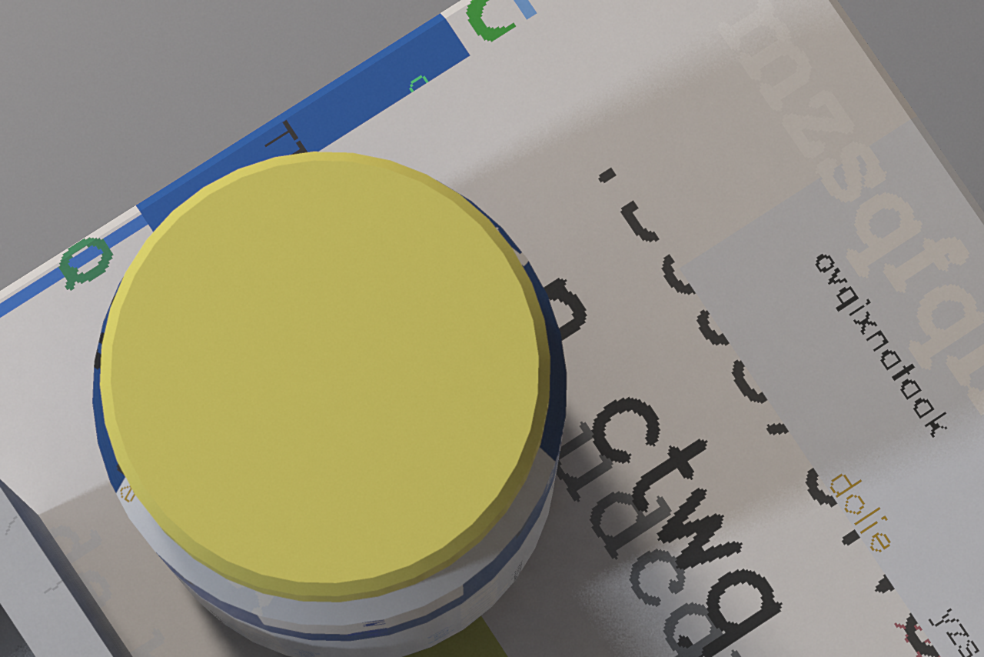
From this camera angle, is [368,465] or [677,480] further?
[677,480]

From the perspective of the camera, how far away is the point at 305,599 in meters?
0.583

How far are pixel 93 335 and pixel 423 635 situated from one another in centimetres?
10.0

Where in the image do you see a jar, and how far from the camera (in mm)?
(334, 404), 579 mm

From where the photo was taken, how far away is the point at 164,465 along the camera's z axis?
57.7 centimetres

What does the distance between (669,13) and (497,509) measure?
16.5 cm

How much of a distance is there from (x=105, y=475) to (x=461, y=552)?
5.14 inches

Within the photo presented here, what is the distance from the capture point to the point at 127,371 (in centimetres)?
58.0

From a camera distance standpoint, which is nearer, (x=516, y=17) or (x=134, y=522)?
(x=134, y=522)

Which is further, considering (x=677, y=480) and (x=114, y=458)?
(x=677, y=480)

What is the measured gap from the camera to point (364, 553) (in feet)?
1.884

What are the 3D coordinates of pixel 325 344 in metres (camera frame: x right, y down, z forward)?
(-0.028, 0.003, 0.580)

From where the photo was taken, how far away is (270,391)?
579 mm

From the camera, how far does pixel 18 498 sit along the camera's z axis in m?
0.652

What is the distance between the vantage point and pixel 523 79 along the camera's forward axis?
0.704 m

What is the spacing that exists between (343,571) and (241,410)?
32 mm

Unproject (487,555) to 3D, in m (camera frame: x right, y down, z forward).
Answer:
(-0.001, 0.039, 0.593)

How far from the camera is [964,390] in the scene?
2.276 feet
